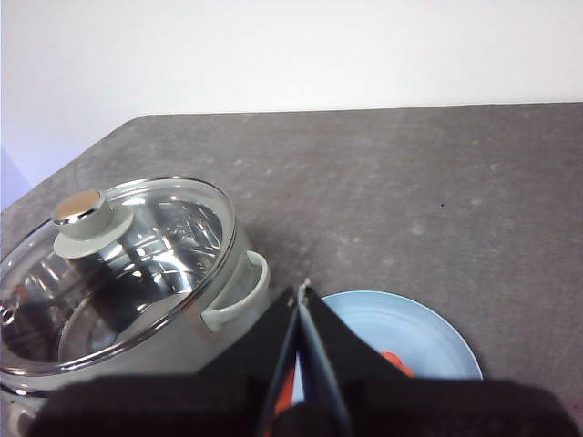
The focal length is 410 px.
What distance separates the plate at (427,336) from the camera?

Somewhere near 38.4 centimeters.

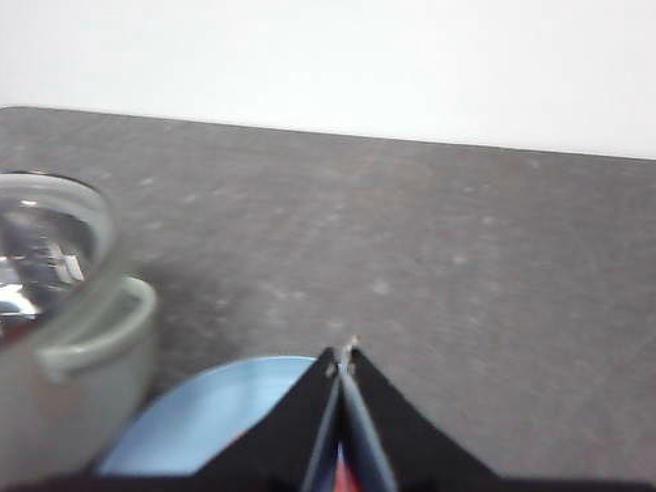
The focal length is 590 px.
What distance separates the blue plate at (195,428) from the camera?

Somewhere near 40.5 centimeters.

